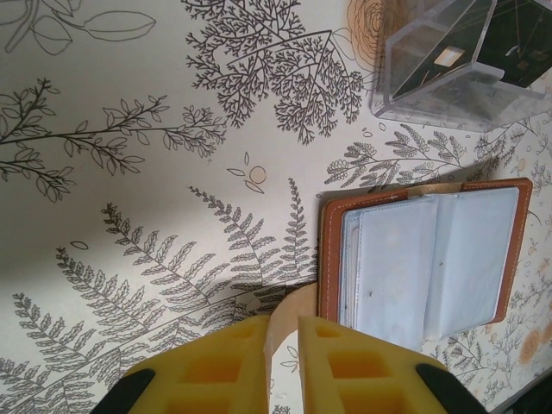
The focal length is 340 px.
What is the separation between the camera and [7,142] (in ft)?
0.309

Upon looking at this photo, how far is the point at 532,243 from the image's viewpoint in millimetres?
289

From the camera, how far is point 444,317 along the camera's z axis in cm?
20.9

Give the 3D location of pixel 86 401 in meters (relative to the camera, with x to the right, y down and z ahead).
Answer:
(-0.070, 0.071, 0.121)

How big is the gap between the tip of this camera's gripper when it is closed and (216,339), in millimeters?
25

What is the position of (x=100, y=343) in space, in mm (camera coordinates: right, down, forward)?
(-64, 49, 119)

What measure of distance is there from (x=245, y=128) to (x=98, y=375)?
106mm

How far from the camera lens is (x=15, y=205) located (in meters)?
0.098

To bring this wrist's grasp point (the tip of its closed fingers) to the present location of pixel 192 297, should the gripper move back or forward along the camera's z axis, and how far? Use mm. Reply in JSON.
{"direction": "forward", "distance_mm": 40}

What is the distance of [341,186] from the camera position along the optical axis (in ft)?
0.530

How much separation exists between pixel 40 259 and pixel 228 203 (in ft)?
0.212

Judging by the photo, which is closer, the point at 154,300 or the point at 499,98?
the point at 154,300

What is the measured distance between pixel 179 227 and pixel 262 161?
42mm

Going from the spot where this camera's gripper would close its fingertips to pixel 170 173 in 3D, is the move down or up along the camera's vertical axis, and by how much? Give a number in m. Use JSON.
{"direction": "up", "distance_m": 0.046}

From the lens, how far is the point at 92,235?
11.0 cm

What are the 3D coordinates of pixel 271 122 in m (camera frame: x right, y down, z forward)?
(-0.003, -0.034, 0.135)

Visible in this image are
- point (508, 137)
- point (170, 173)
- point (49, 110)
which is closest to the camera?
point (49, 110)

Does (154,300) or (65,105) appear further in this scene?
(154,300)

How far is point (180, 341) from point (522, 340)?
0.346 m

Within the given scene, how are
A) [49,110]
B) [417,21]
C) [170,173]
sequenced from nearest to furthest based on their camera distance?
[49,110] → [170,173] → [417,21]

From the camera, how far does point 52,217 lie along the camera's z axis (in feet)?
0.340

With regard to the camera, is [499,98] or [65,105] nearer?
[65,105]

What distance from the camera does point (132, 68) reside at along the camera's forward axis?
0.106m

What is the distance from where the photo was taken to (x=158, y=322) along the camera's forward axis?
5.07 inches

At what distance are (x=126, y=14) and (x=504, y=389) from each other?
0.427 m

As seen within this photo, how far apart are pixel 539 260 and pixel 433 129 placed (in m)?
0.213

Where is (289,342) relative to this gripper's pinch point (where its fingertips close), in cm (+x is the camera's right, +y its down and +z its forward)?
(0.3, 3.3, 7.2)
